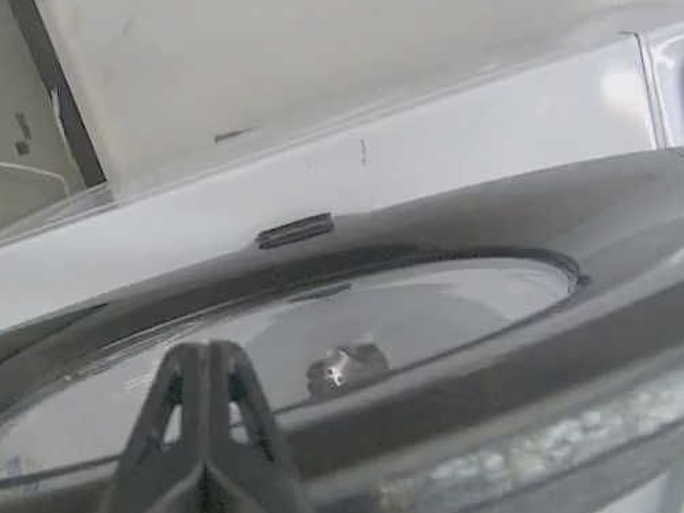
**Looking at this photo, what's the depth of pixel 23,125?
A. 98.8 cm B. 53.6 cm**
A

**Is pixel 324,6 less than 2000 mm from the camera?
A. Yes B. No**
A

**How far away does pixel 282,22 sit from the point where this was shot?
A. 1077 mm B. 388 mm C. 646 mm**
A

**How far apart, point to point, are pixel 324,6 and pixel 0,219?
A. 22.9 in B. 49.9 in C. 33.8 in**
A

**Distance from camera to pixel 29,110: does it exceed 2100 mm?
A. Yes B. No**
B

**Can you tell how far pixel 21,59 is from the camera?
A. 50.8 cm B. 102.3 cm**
B

